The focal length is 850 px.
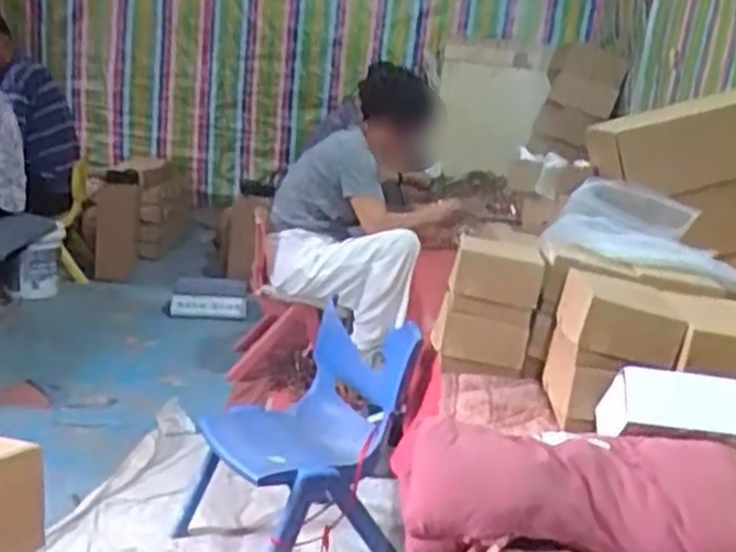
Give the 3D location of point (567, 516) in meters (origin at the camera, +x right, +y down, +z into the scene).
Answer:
(0.190, 0.229, 0.808)

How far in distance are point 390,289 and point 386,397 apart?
790 mm

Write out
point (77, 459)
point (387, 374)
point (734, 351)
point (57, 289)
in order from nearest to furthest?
point (734, 351), point (387, 374), point (77, 459), point (57, 289)

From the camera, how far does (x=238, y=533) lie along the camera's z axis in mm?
1633

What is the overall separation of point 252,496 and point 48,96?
153.6cm

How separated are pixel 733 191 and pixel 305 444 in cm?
94.0

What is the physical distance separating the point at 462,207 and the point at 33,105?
4.386 ft

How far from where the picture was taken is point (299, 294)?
2339mm

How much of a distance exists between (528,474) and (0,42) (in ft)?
7.09

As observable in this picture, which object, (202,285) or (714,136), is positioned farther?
(202,285)

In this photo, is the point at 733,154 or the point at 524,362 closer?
the point at 524,362

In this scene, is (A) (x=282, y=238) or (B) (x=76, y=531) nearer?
(B) (x=76, y=531)

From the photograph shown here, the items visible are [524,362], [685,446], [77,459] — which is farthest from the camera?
[77,459]

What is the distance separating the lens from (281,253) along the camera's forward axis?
2334 millimetres

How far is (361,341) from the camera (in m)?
2.29

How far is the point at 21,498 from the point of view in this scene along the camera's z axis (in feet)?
1.77

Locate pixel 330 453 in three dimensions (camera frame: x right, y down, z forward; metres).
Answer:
(-0.068, 0.322, 1.546)

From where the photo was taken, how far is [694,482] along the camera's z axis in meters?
0.87

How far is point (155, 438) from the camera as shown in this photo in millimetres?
1939

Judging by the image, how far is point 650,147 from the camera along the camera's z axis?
1652mm

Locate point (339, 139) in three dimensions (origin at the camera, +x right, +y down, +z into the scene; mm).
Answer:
(-79, -379, 2363)

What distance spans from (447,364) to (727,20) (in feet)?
6.36

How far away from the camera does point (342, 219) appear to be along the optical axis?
7.774ft
